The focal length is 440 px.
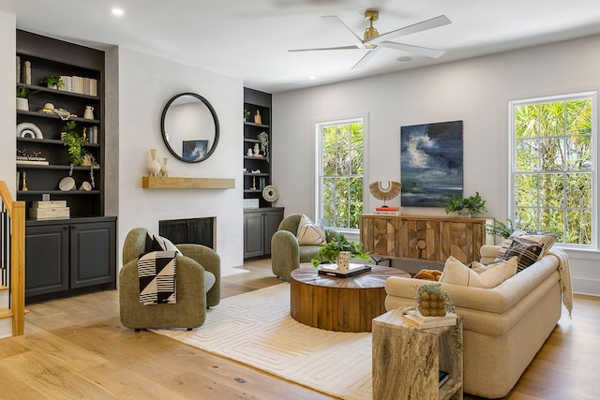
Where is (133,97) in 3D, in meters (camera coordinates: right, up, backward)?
(-2.07, 1.27, -5.43)

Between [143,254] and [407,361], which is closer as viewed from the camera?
[407,361]

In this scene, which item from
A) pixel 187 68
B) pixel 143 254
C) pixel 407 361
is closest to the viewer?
pixel 407 361

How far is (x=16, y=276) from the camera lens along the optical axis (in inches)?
147

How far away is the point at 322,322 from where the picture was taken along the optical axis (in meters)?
3.74

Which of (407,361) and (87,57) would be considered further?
(87,57)

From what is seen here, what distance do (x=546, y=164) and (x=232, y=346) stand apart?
4.34 meters

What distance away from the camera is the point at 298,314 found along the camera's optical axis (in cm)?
393

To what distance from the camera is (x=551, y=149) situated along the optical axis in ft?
17.4

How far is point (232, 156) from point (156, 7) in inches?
114

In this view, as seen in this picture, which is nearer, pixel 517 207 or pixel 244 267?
pixel 517 207

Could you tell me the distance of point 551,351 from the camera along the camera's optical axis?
3246 millimetres

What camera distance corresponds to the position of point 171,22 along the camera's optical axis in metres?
4.55

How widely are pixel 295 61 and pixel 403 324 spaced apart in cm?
445

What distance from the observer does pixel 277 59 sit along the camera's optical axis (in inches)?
230

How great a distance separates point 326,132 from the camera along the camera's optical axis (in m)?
7.37

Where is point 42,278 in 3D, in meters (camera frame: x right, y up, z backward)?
(-2.74, -0.84, -4.65)

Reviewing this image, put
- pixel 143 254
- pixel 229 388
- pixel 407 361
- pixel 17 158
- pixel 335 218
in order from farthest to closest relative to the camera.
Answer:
pixel 335 218
pixel 17 158
pixel 143 254
pixel 229 388
pixel 407 361

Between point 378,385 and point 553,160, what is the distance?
14.0 feet

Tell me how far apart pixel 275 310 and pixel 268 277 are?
1.66 m

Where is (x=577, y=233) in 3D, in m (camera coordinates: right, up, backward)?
(3.26, -0.40, -5.13)

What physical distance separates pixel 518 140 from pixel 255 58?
11.6ft

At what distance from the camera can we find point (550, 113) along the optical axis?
530 centimetres
